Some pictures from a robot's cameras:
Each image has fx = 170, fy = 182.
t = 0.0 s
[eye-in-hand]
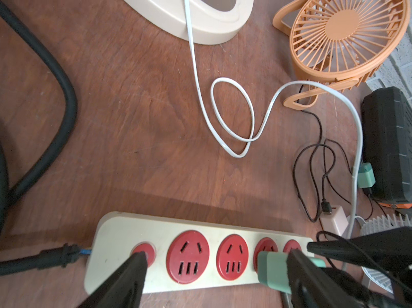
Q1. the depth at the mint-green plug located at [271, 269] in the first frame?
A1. 16 cm

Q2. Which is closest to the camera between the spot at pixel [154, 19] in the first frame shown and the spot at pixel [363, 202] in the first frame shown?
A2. the spot at pixel [154, 19] in the first frame shown

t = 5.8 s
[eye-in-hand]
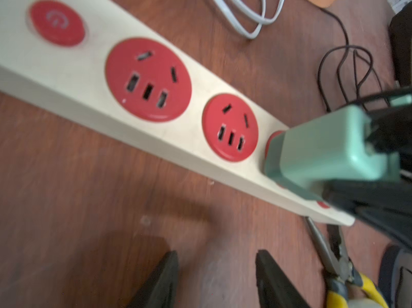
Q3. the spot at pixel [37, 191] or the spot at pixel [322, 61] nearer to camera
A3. the spot at pixel [37, 191]

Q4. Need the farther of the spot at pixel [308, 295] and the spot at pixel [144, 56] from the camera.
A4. the spot at pixel [308, 295]

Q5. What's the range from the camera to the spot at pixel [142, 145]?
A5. 9 cm

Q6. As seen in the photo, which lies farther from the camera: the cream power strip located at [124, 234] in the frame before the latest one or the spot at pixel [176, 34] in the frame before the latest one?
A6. the spot at pixel [176, 34] in the frame before the latest one

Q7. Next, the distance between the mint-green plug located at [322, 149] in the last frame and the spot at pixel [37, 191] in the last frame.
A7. 13 cm

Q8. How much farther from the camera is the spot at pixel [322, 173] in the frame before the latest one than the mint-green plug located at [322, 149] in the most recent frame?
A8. 22 cm

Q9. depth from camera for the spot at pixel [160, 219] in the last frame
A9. 9 cm

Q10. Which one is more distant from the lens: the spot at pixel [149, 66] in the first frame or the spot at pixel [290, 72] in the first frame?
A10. the spot at pixel [290, 72] in the first frame

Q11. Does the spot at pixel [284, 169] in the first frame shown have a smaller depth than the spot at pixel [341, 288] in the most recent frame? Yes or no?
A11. no

